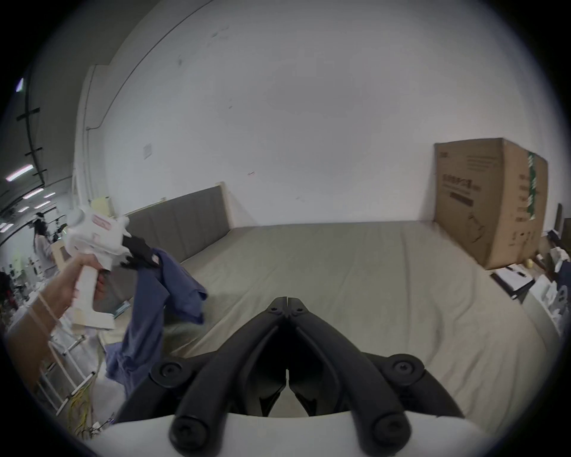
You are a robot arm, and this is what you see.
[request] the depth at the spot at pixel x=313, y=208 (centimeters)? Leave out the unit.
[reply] 112.3
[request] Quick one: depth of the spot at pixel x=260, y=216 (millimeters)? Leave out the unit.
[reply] 1277
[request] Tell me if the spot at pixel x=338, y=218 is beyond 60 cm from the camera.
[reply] yes
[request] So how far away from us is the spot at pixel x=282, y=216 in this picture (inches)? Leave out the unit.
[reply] 47.9
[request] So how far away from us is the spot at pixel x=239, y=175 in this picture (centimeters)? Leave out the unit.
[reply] 121.0
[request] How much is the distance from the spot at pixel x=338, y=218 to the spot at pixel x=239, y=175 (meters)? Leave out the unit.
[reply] 0.779
